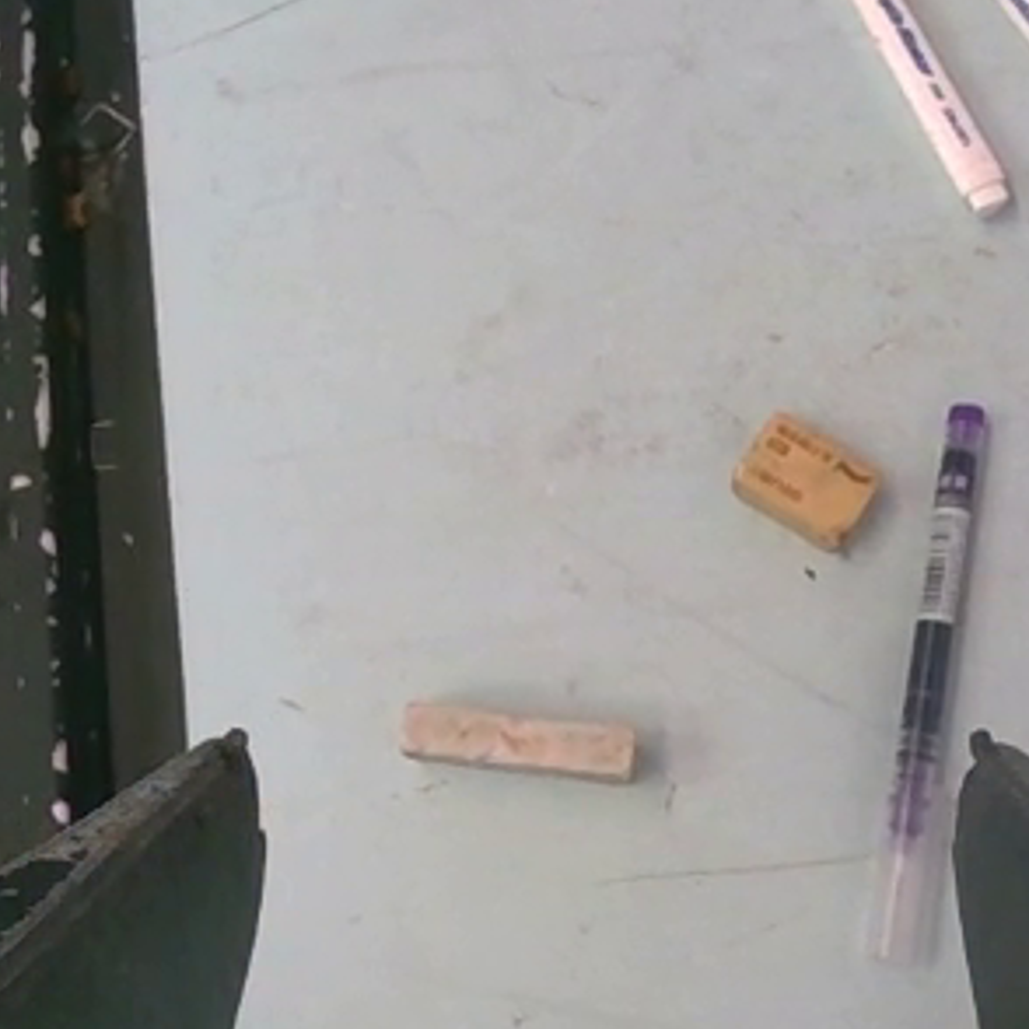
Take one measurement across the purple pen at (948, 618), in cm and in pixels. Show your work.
Actual size ~ 14.0 cm
Edge pixels: (899, 960), (979, 406)
Size in pixels = sqrt((979 - 899)**2 + (960 - 406)**2) = 560 px
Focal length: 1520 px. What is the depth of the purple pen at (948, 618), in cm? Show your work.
Depth = focal length * actual size / size in pixels = 1520 * 14.0 / 560 = 38.0 cm
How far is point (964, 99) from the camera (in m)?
0.416
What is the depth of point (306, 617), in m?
0.374
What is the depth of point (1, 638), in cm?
36.7
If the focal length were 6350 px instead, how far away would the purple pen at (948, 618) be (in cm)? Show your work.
Depth = focal length * actual size / size in pixels = 6350 * 14.0 / 560 = 158.8 cm
